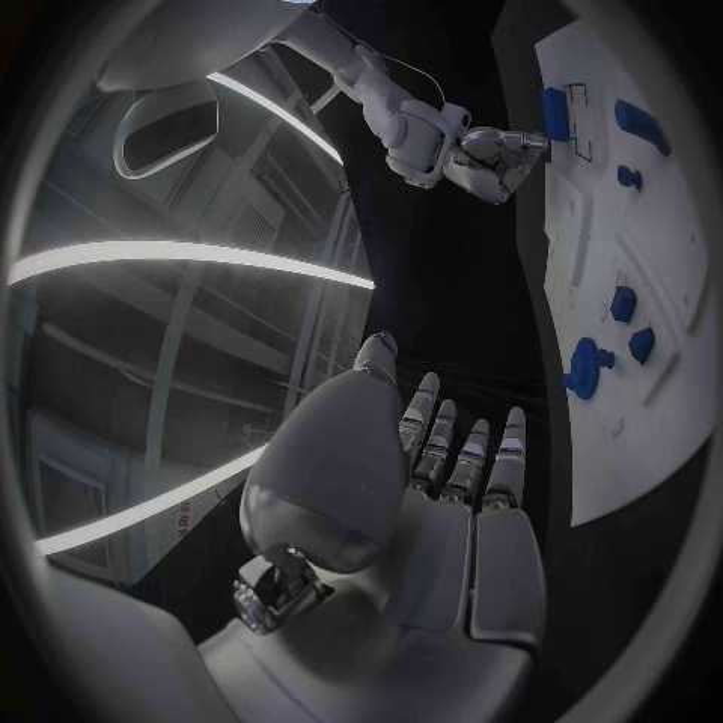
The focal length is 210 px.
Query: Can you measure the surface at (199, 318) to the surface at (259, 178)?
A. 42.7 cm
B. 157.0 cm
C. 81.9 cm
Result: B.
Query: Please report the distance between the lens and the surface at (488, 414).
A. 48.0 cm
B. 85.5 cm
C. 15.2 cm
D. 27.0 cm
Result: B.
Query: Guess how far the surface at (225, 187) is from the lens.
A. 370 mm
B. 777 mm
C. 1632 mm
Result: C.
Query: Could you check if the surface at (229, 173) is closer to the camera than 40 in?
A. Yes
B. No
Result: B.
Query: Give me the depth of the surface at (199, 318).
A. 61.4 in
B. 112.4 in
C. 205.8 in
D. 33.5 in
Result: A.
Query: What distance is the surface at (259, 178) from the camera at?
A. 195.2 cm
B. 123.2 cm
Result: A.
